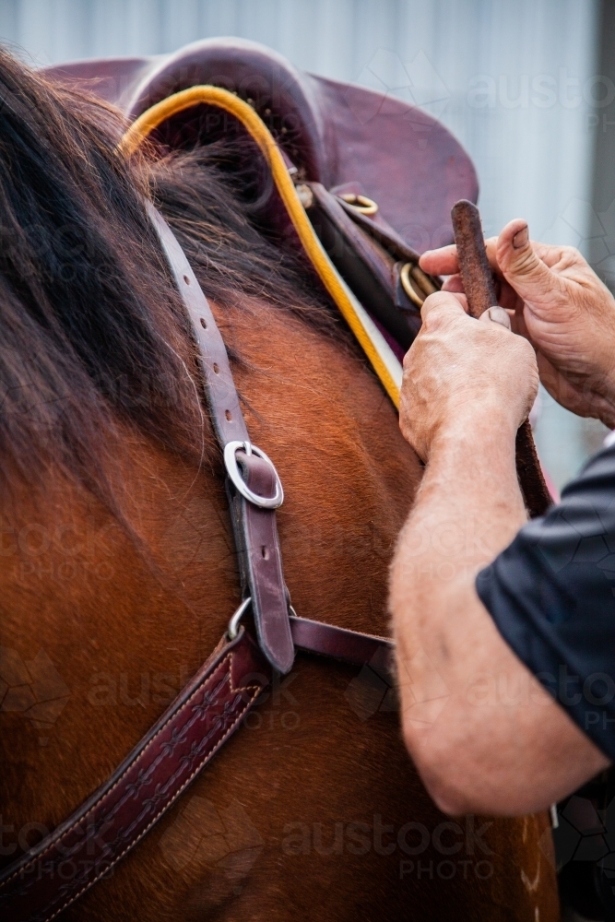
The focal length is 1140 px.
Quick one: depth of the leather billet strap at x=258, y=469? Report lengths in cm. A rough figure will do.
76 centimetres

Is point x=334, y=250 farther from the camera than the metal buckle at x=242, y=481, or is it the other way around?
point x=334, y=250

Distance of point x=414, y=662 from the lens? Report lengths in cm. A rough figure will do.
70 centimetres

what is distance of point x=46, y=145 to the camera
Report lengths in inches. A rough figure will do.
31 inches

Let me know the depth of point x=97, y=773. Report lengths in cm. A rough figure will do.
72 centimetres

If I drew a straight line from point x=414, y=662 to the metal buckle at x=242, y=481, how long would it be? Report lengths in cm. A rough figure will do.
16 centimetres

